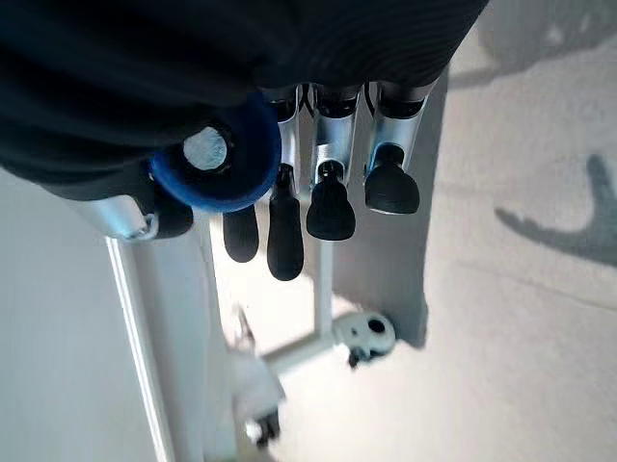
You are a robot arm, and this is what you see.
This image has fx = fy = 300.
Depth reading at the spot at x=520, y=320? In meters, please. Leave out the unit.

0.478

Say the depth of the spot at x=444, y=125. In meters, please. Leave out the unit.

0.454

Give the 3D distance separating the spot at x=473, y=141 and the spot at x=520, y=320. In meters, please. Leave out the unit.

0.284

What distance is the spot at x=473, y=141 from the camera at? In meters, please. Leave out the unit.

0.432

